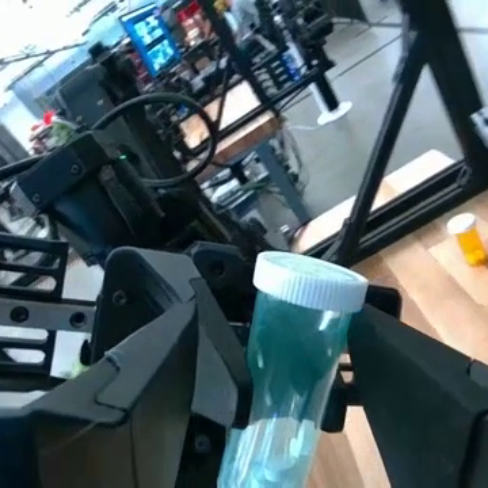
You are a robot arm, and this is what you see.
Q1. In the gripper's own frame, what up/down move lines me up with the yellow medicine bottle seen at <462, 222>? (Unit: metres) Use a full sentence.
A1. The up/down offset of the yellow medicine bottle seen at <462, 222> from the tool axis, in the gripper's own frame, is 0.084 m down.

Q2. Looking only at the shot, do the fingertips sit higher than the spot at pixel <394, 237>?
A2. No.

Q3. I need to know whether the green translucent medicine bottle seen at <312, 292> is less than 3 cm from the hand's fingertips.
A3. yes

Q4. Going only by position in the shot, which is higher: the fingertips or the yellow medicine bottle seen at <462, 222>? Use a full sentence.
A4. In the shot, the yellow medicine bottle seen at <462, 222> appears higher than the fingertips.

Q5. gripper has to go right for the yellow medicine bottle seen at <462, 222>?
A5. yes

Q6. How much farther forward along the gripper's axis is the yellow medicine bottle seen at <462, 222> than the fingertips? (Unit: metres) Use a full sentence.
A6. The fingertips would draw level with the yellow medicine bottle seen at <462, 222> after a forward move of 0.366 m.

